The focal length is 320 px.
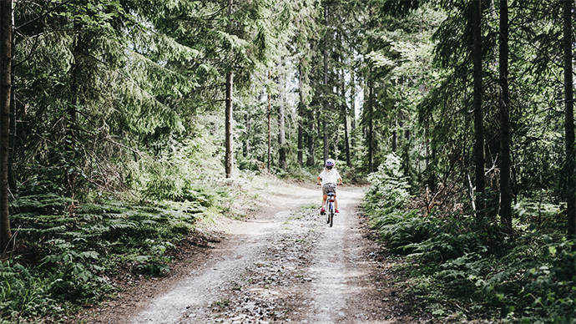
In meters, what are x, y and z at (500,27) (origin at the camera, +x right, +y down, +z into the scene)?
(4.17, -2.65, 6.34)

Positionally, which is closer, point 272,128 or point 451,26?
point 451,26

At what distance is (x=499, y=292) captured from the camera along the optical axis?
377 cm

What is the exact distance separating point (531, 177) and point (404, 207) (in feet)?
16.1

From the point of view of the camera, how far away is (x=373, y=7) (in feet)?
91.2

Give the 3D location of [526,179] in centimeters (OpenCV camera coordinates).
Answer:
(528, 38, 716)

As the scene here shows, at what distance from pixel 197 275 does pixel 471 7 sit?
836 cm

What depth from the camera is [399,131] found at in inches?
530

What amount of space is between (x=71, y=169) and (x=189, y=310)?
4301 mm

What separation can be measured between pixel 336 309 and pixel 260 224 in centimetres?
752

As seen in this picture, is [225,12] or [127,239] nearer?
[127,239]

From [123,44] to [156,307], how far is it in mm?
6608

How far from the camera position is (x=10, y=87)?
19.2 feet

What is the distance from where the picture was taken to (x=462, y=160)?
7.58 m

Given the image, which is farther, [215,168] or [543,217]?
[215,168]

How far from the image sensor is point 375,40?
69.3 ft

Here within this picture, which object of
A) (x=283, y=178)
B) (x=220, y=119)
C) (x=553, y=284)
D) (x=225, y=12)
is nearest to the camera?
(x=553, y=284)

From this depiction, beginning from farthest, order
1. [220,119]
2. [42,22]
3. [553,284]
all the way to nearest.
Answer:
[220,119] → [42,22] → [553,284]

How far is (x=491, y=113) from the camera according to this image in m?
7.14

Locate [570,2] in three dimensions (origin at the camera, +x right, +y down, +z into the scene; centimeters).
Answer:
(436, -245, 498)

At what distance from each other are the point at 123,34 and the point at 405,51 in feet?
31.5

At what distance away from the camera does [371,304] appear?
526 centimetres

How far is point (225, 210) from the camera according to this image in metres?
13.2
